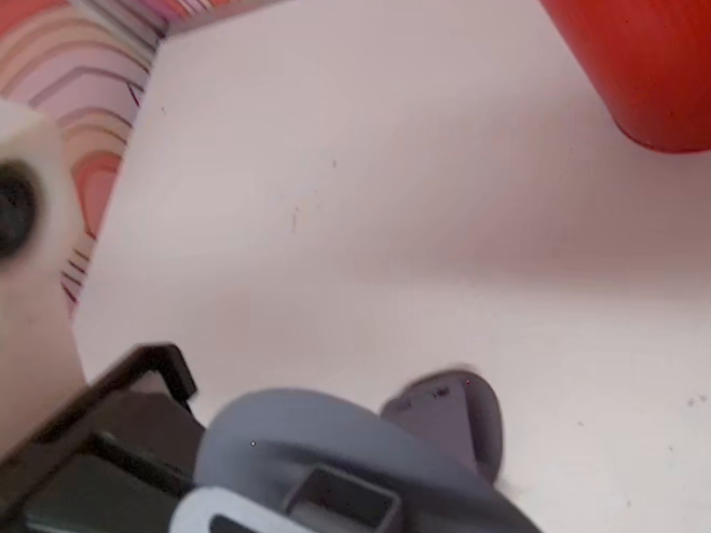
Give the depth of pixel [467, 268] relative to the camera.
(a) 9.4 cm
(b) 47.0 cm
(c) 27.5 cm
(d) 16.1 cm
b
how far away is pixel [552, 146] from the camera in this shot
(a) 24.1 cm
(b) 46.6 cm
b
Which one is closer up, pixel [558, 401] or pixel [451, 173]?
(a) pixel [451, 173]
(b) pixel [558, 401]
b
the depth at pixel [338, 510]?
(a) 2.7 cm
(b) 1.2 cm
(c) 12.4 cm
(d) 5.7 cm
c
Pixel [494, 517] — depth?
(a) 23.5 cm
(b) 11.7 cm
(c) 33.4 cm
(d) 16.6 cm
b
